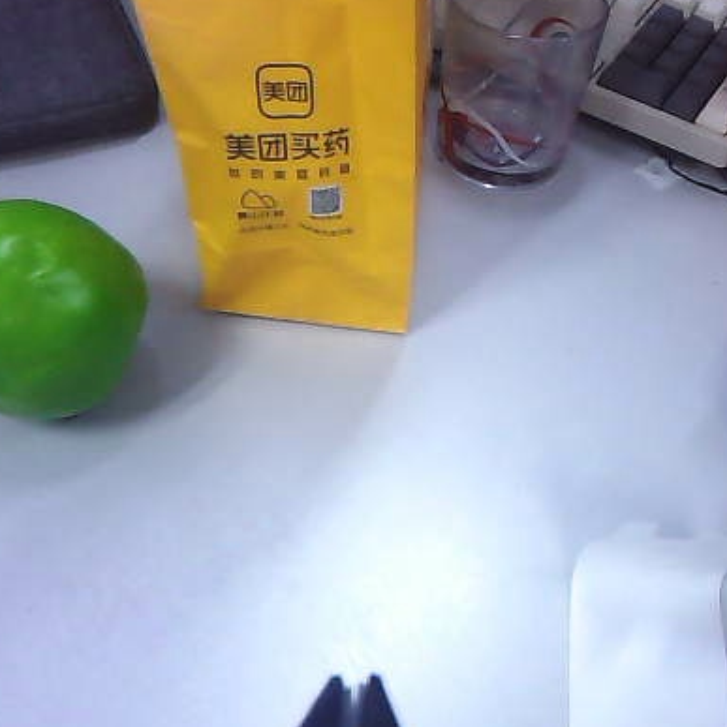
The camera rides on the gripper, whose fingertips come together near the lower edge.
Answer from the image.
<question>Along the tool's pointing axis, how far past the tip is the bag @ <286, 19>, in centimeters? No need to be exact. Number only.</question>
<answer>23</answer>
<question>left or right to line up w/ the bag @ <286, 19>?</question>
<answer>left</answer>
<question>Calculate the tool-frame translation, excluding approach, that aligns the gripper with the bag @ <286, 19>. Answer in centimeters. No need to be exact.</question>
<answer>left by 4, then up by 3</answer>
